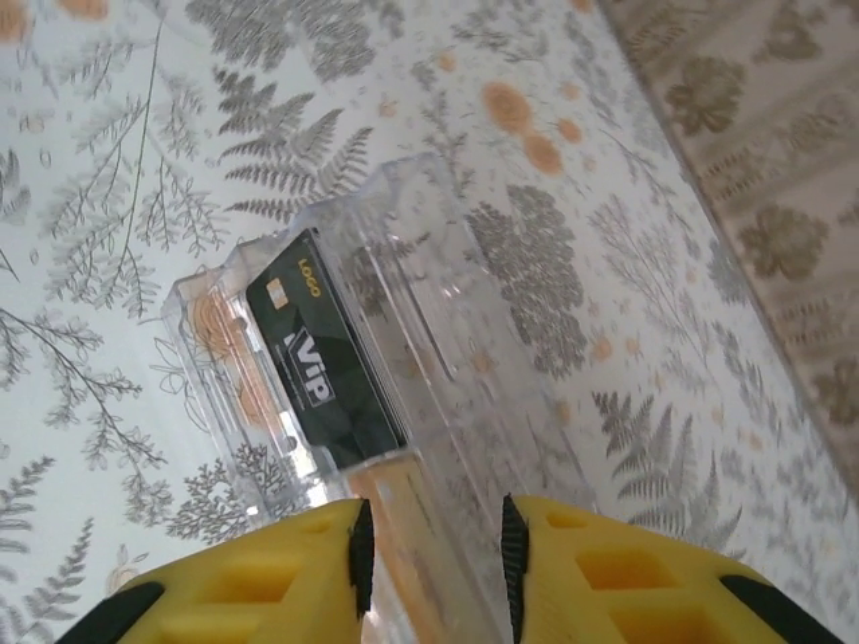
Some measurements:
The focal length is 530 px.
(1) Given the gripper's current pointing direction, how far ahead of the fingertips is the black VIP card at 322,364 in centimetres?
Solution: It's 10.8 cm.
(2) Is the orange card at 400,517 still farther away than 10 cm along the line the tool tip is pointing? Return a boolean.
Solution: False
(3) Would the gripper have to move left or right to meet the black VIP card at 322,364?
Solution: I'd say left.
(4) Is the orange card at 400,517 to your left, gripper-wise? Return a boolean.
Solution: True
